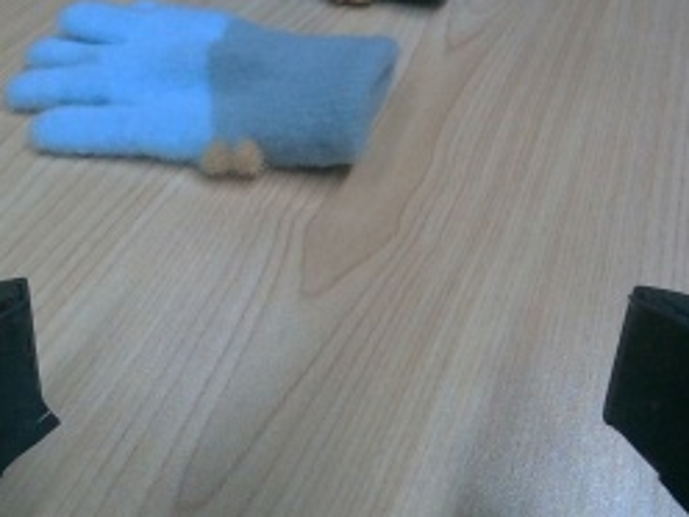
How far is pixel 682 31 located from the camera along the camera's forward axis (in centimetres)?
24.8

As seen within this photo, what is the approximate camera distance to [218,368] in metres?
0.134

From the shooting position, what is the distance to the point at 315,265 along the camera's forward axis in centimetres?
15.7

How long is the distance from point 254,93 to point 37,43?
0.092m

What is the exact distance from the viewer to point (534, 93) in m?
0.217

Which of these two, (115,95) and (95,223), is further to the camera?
(115,95)

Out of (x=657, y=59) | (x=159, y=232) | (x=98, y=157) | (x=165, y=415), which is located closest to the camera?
(x=165, y=415)

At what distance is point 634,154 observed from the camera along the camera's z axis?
196mm

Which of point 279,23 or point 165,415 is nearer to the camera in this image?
point 165,415

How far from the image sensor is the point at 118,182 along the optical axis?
175mm

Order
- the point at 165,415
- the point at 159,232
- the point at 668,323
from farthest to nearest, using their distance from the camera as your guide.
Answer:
the point at 159,232
the point at 165,415
the point at 668,323

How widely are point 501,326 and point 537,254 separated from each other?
2.7 cm

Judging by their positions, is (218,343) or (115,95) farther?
(115,95)

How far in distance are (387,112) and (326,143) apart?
4.2 cm

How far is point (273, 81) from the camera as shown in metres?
0.186

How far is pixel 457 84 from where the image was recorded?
21.7 cm

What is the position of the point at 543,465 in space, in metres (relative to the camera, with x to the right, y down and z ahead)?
(0.039, 0.042, 0.125)

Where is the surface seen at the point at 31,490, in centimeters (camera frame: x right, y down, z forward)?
(-6.2, 4.6, 11.1)

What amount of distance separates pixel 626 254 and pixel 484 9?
0.439 feet

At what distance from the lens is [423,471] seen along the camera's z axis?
0.399ft

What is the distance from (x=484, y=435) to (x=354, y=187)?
8.0 centimetres

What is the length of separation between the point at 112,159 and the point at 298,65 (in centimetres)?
6.5

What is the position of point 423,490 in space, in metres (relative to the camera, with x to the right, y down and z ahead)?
(0.015, 0.046, 0.119)
